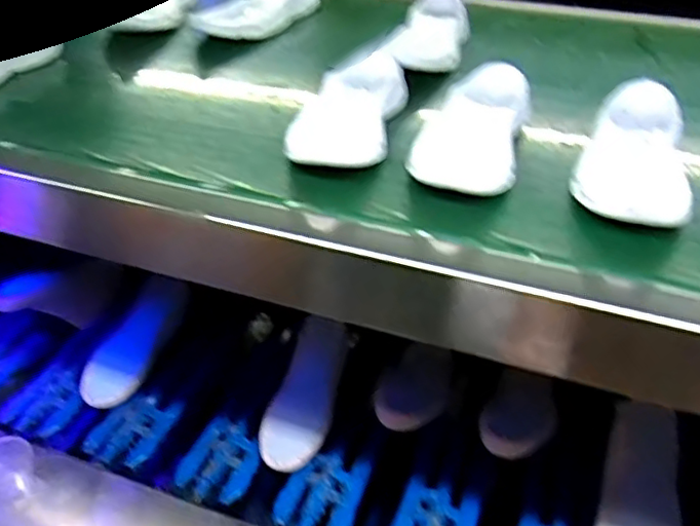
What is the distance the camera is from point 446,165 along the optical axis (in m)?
0.568

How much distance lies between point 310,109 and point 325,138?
0.168ft

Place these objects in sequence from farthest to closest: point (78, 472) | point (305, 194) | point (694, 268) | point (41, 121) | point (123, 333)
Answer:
1. point (123, 333)
2. point (78, 472)
3. point (41, 121)
4. point (305, 194)
5. point (694, 268)

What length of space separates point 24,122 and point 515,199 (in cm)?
52.4

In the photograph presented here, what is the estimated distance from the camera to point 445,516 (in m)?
0.760

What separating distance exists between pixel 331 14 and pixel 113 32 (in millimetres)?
316

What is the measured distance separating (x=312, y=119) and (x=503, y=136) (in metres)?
0.181

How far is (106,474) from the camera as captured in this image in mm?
781

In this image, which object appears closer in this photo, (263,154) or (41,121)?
(263,154)

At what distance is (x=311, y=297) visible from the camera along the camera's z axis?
34.76 inches

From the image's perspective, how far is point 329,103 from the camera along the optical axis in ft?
2.116

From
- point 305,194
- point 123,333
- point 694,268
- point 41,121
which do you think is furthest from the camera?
point 123,333

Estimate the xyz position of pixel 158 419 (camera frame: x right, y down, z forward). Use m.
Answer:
(-0.261, 0.213, 0.875)

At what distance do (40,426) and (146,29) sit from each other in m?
0.565

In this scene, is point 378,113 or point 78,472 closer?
point 378,113

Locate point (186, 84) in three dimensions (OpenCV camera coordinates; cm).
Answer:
(-19.5, -21.2, 76.6)

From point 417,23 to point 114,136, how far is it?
0.399 m

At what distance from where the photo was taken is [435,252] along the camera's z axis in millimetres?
534

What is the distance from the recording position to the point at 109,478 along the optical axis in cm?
78.4

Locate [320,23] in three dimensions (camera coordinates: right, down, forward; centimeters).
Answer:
(-4.4, -36.3, 97.4)

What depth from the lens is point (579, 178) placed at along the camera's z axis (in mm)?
558

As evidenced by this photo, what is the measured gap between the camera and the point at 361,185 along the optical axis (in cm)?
59.4
